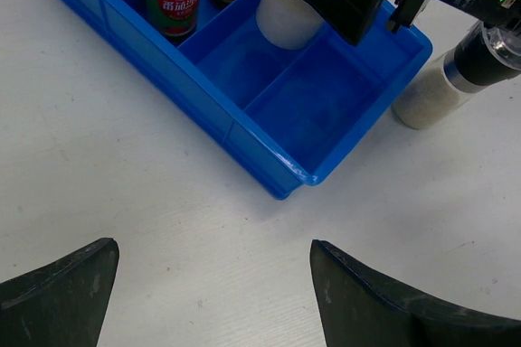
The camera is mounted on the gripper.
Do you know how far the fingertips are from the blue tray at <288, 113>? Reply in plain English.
Distance from the fingertips to the blue tray at <288, 113>: 10.9 in.
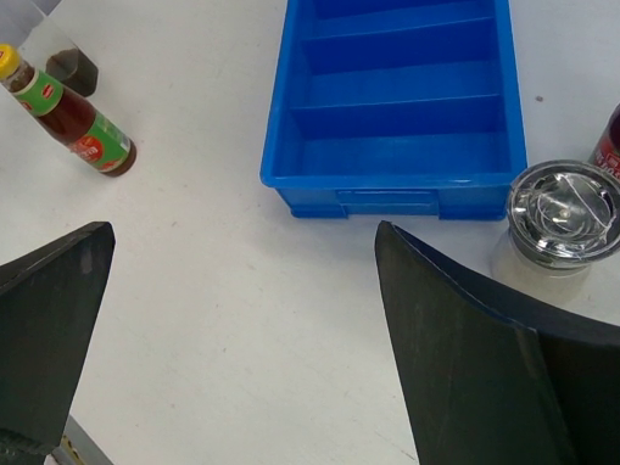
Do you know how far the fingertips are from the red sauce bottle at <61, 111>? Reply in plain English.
Distance from the fingertips to the red sauce bottle at <61, 111>: 15.0 in.
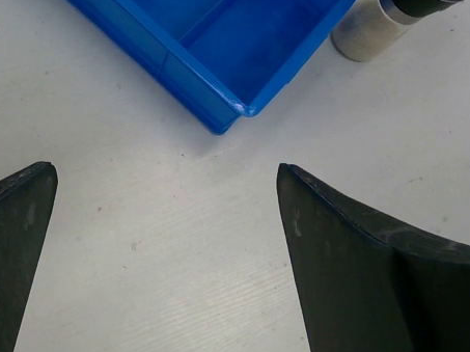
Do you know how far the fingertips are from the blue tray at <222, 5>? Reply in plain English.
Distance from the fingertips to the blue tray at <222, 5>: 11.3 in.
